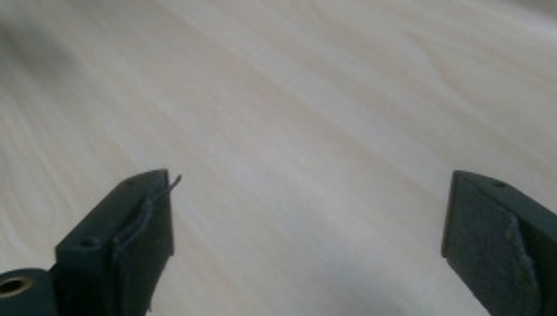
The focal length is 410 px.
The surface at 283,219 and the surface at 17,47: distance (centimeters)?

about 22.8cm

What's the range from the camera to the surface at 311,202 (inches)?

about 6.7in

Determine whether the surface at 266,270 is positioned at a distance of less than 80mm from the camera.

no

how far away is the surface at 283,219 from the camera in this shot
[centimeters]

about 16.9cm

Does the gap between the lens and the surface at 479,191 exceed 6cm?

yes

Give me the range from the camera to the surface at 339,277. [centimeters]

about 15.2cm

